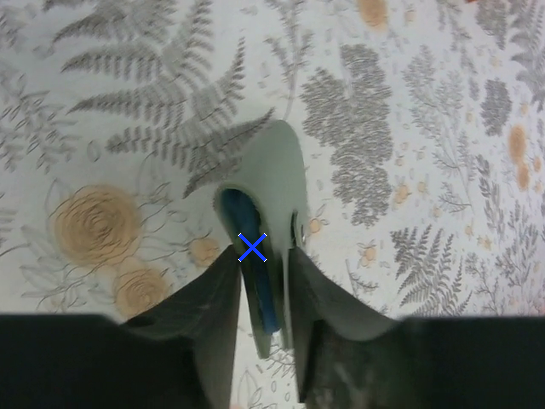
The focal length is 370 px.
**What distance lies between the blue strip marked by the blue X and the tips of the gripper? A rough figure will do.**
2 cm

